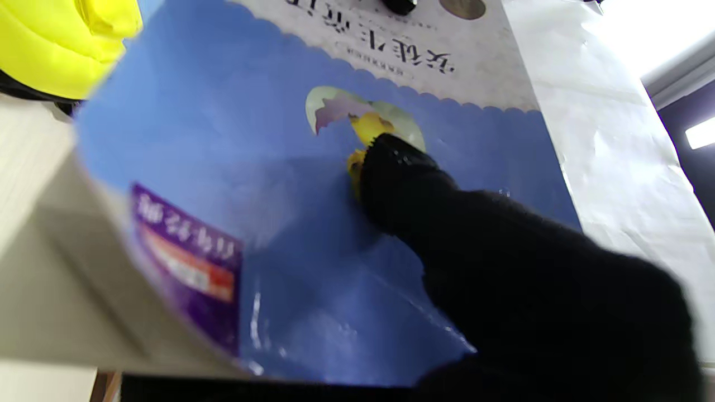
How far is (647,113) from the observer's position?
712mm

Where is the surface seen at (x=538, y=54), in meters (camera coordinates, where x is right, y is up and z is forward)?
(0.483, 0.362, 0.753)

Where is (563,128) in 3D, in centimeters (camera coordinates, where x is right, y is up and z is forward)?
(46.5, 15.2, 64.2)

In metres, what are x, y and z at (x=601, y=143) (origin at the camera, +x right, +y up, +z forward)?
(0.546, 0.120, 0.641)

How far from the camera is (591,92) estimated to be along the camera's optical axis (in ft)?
2.305

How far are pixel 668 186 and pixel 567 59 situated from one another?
0.365 metres

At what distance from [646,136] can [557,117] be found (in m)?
0.227

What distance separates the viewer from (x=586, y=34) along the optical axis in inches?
31.66

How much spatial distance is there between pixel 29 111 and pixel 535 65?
904 mm

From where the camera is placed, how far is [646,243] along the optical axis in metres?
0.577

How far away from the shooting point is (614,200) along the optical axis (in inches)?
23.44

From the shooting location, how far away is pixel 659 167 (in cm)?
65.7

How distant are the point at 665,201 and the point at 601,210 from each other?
0.592ft

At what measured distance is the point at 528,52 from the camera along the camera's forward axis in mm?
755

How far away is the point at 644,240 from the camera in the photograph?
579 mm

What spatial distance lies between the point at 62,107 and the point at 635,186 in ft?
3.044

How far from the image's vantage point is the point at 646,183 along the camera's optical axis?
62.9 centimetres
